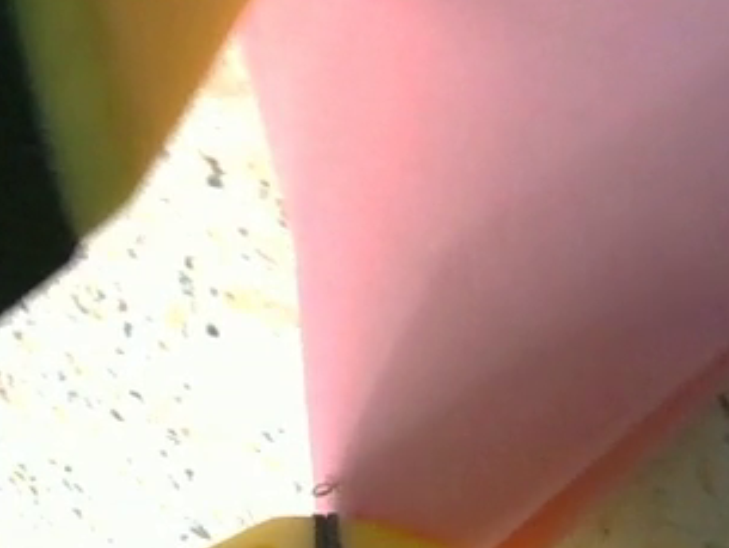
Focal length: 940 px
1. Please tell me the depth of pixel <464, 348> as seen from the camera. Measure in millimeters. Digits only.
80
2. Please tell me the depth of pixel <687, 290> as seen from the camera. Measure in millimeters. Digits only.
69
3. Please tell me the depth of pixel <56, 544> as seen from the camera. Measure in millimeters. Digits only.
176
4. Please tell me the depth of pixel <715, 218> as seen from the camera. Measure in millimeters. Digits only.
65
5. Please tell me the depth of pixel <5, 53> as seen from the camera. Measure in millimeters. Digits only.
49
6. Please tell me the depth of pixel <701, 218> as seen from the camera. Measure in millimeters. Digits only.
66
